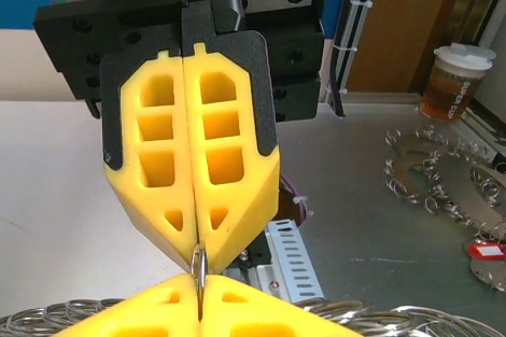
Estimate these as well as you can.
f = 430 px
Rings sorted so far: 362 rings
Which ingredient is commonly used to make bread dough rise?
Yeast
Please, the length of the cup at pixel (x=455, y=82)?
I'd say 0.142 m.
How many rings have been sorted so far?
A total of 362 rings have been sorted so far.
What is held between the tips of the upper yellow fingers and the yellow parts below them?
A thin metal ring
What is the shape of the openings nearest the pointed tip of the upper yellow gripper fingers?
The openings nearest the tip are roughly triangular.
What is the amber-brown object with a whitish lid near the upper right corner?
It is a lidded drink cup.
Give the depth of the cup at pixel (x=455, y=82) relative to the camera.
Maybe 0.763 m.
